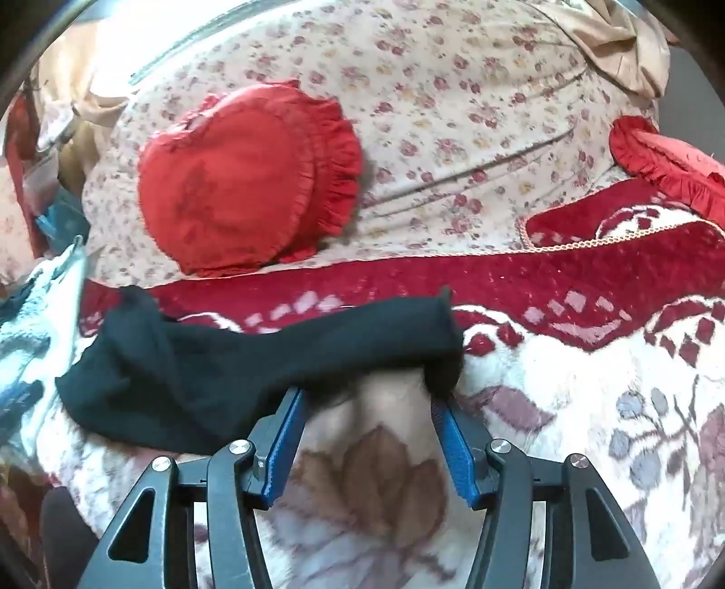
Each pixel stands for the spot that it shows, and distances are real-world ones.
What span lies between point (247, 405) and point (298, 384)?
0.050 metres

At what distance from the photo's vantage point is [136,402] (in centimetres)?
18.9

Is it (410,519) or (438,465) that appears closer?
(410,519)

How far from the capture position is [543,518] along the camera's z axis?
112mm

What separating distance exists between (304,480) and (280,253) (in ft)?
1.149

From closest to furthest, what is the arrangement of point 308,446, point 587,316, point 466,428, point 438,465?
point 466,428 < point 438,465 < point 308,446 < point 587,316

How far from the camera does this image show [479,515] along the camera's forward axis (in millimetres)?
125

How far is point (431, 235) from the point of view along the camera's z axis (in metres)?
0.431

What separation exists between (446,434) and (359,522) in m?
0.093

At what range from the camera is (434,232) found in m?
0.429

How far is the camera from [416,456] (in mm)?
159

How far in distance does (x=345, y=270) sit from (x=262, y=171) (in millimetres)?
192

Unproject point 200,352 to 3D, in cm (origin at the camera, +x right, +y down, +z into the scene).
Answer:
(-11.5, 2.2, 17.3)

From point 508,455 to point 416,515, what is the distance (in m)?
0.097

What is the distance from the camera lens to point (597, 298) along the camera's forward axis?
0.205 metres

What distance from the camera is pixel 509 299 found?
0.759 ft

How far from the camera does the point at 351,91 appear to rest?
0.377 metres

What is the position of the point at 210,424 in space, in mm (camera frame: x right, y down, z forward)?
(-96, 65, 148)

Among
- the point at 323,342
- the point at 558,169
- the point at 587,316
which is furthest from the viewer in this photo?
the point at 558,169

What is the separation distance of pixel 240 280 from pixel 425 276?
235 millimetres

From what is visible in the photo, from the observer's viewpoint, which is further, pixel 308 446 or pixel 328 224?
pixel 328 224

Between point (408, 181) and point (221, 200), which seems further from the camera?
point (408, 181)

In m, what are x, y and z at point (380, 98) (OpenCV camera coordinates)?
(0.029, -0.397, 0.383)
